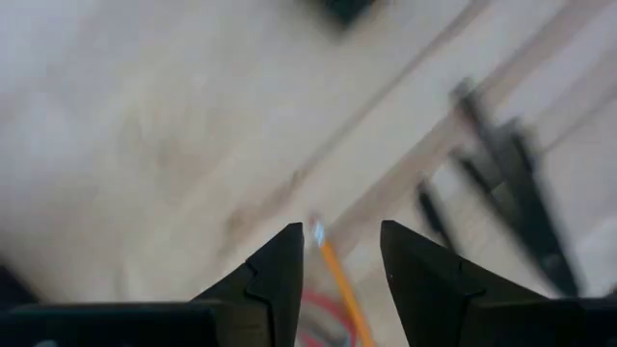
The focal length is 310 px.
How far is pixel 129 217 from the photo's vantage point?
24.2 cm

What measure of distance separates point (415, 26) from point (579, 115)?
13.7 cm

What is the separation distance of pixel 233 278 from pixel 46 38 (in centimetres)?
27.4

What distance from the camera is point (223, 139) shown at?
235 mm

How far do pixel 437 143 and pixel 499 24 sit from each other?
0.311 feet

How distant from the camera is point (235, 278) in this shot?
67 millimetres

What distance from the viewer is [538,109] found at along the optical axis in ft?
0.744

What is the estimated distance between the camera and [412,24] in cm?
22.4

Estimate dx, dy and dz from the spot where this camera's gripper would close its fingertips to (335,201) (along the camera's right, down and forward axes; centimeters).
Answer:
(0.9, 0.0, 12.8)

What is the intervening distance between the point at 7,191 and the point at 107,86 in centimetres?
11.6

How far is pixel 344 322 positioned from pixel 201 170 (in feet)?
0.532

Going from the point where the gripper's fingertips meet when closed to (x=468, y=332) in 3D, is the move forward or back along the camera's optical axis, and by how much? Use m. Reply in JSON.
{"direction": "back", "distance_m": 0.052}

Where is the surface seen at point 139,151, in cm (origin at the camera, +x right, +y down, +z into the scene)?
(-13.1, -1.9, 23.7)

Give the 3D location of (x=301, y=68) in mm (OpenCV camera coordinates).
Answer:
(-7, -79, 229)

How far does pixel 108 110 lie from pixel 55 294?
0.155m

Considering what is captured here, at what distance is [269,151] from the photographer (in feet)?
0.772

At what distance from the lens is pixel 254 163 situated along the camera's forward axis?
236 millimetres

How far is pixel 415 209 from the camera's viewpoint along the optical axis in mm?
236

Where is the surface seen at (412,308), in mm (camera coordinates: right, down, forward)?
(26, 35, 81)

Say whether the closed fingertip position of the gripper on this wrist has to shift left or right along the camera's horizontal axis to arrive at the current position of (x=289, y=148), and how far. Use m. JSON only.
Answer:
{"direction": "left", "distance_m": 0.026}

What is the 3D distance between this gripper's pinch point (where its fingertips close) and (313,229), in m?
0.132

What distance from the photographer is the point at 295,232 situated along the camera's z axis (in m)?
0.094
